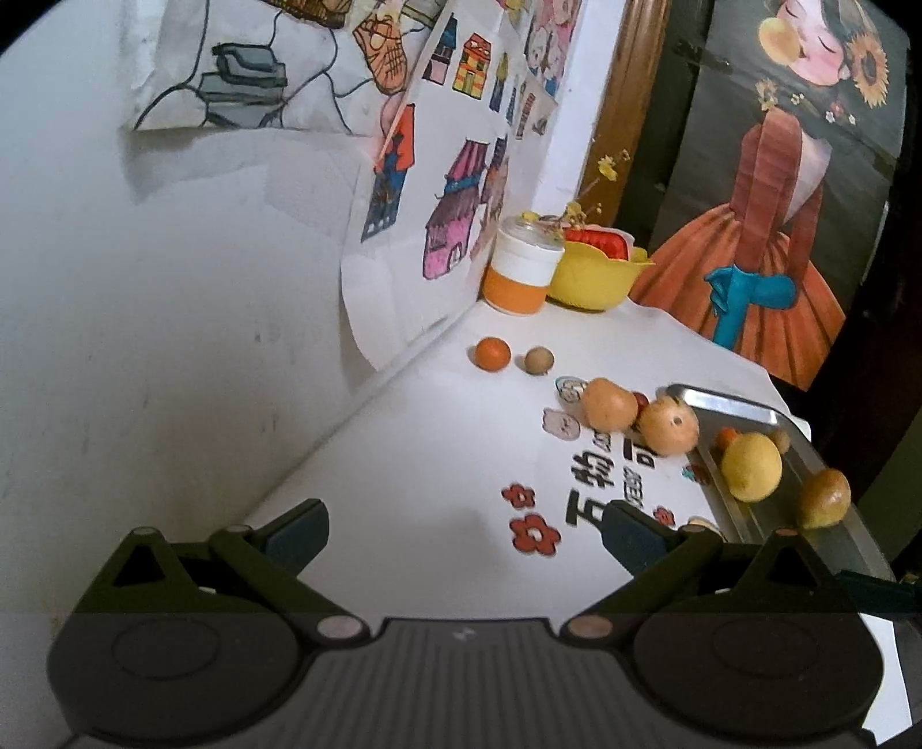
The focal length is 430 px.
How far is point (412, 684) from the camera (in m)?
0.046
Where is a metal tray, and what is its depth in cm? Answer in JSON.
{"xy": [754, 529], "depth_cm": 27.0}
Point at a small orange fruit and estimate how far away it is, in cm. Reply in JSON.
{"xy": [491, 355], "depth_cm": 37.0}
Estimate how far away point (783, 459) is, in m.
0.369
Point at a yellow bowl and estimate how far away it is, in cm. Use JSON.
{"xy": [593, 282], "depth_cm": 53.9}
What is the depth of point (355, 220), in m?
0.200
